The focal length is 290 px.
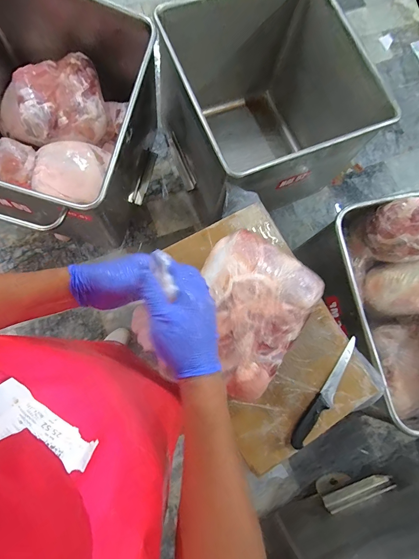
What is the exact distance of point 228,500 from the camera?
0.273 m

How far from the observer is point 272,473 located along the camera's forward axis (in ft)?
4.431

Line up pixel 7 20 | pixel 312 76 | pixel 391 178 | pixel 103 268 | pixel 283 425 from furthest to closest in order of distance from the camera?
pixel 391 178 > pixel 312 76 > pixel 7 20 > pixel 283 425 > pixel 103 268

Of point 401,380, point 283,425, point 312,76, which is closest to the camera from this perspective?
point 283,425

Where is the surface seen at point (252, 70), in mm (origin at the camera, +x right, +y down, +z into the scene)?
(188, -953, 1404)

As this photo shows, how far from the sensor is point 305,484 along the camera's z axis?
134.8cm

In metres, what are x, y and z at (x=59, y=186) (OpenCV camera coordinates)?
(-0.510, -0.310, 0.967)

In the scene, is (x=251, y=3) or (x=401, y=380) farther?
(x=251, y=3)

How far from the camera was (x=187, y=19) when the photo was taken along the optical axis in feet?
3.409

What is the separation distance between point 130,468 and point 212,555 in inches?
4.23

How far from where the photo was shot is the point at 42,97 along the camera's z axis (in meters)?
1.007

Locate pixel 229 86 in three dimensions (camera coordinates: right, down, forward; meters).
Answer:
(0.087, -0.891, 1.411)

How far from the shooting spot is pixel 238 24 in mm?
1143

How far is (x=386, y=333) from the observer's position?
93.2cm

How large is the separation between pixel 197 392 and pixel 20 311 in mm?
253

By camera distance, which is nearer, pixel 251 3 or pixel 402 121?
pixel 251 3

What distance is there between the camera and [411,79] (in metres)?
1.826

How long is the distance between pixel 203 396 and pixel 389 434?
157.3 centimetres

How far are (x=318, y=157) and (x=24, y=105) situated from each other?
100.1cm

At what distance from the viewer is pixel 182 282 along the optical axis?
0.345 metres

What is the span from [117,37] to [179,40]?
218 millimetres

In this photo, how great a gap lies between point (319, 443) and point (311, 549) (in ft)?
1.903

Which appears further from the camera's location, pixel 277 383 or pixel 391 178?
pixel 391 178
